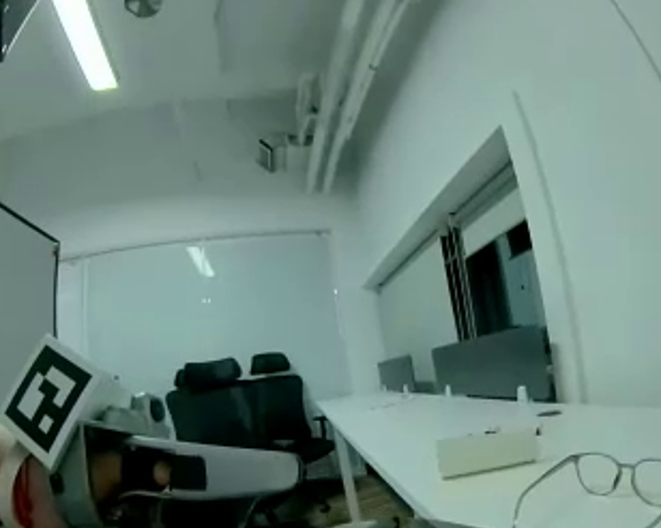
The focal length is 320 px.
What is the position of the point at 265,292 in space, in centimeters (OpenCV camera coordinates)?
(-59.6, 25.0, 300.0)

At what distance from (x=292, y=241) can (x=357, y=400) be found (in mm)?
1682

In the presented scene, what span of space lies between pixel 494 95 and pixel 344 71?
4.027 ft

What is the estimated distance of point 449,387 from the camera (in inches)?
55.52

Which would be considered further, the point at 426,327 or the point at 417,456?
the point at 426,327

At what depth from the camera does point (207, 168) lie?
3316 mm

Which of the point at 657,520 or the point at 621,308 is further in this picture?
the point at 621,308

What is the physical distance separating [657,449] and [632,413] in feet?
0.907

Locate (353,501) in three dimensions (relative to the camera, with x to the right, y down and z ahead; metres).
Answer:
(0.077, 1.301, 1.487)

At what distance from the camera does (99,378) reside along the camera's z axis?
0.171 metres

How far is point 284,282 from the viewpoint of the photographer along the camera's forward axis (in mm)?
3057

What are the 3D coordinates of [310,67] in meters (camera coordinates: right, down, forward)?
(-0.234, -1.797, 2.961)

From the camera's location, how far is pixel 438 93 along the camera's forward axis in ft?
5.477

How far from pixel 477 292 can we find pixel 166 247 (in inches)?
106.06

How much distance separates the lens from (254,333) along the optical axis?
285.9cm

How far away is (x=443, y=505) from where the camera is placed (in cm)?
31.5

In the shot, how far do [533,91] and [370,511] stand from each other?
2526 millimetres

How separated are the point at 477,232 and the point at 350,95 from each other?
4.376ft

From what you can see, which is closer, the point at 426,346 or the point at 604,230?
the point at 604,230

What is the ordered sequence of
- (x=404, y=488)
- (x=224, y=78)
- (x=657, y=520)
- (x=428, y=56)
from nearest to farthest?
(x=657, y=520), (x=404, y=488), (x=428, y=56), (x=224, y=78)

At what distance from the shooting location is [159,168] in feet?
10.670

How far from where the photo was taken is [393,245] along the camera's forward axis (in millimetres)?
2288

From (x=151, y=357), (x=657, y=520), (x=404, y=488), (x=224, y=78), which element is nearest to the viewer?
(x=657, y=520)
